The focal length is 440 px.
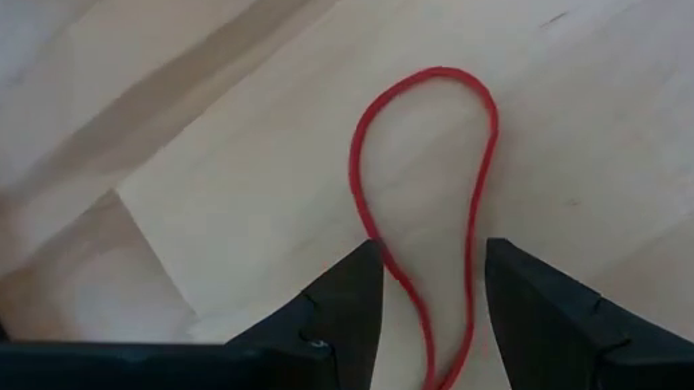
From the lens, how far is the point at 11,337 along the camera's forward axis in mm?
140

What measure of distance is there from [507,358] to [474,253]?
1.29 inches

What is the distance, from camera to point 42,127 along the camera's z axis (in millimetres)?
130

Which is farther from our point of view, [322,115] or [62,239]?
[62,239]

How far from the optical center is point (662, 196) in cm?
9.0

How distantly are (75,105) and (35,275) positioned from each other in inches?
2.05

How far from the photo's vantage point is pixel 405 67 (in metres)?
0.102

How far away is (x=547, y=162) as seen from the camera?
0.096 m

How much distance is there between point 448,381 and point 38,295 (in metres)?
0.121

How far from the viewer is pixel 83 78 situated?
125 millimetres

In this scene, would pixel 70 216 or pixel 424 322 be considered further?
pixel 70 216

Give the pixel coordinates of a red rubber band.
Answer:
[426, 166]

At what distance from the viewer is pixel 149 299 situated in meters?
0.126

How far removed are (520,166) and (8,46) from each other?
14.5cm

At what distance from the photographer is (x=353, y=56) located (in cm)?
10.5

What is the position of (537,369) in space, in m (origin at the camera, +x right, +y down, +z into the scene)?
(0.028, 0.025, 0.061)

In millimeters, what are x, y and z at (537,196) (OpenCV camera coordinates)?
(44, 0, 97)
